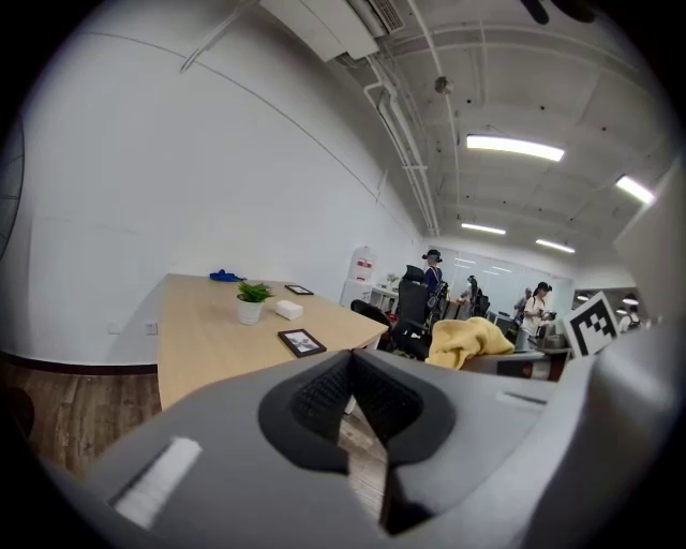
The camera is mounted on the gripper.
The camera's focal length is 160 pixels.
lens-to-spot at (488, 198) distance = 11.2 ft.
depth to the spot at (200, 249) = 2.8 ft.
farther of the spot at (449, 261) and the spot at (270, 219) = The spot at (449, 261).
